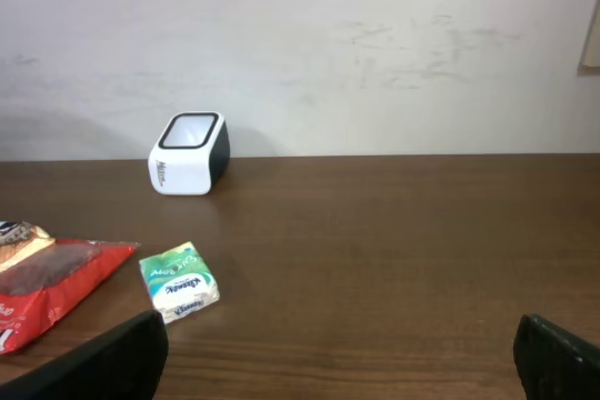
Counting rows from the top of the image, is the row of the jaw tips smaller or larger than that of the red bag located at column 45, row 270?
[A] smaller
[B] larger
B
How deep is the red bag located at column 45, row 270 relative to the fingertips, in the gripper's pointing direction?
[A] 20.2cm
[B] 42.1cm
A
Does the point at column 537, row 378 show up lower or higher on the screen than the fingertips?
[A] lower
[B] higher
A
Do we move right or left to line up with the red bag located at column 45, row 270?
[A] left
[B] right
A
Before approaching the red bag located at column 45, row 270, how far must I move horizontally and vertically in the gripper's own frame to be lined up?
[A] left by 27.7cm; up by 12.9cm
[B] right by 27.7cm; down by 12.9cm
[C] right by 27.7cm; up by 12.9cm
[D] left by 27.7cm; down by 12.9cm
D
